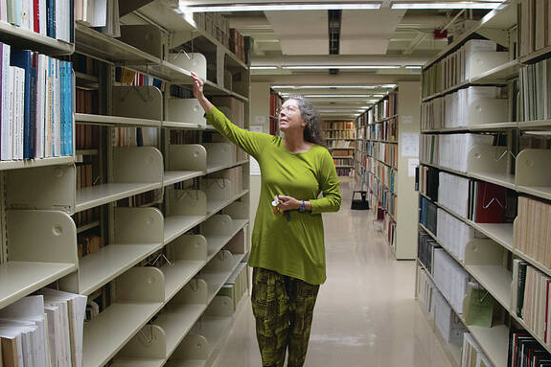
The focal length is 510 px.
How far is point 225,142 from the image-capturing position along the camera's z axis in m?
3.96

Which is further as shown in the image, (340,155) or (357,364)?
(340,155)

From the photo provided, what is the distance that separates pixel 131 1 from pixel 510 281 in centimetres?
242

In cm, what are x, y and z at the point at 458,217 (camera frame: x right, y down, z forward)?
(121, 22, 333)

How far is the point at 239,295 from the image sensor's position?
4.43 meters

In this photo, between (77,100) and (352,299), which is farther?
(352,299)

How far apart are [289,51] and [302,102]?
2.59 metres

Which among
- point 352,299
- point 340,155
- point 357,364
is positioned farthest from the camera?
point 340,155

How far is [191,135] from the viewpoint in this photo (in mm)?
3858

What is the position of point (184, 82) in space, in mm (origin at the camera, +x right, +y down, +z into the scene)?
(-577, -638, 3197)

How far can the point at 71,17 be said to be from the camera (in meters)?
1.50

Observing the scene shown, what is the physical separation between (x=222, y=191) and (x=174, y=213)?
0.73 metres

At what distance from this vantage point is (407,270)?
19.3 ft

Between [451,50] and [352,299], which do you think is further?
[352,299]

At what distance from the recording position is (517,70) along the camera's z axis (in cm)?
260

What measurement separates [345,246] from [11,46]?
609cm

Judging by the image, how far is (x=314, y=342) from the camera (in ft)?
12.4

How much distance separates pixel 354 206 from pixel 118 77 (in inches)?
339

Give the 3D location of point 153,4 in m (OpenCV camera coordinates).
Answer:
(-0.58, -0.85, 2.38)

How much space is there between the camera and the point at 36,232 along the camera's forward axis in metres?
1.54

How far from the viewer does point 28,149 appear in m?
1.32

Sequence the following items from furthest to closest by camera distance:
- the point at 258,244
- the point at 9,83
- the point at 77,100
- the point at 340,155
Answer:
1. the point at 340,155
2. the point at 258,244
3. the point at 77,100
4. the point at 9,83

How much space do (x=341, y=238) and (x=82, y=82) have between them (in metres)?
5.91
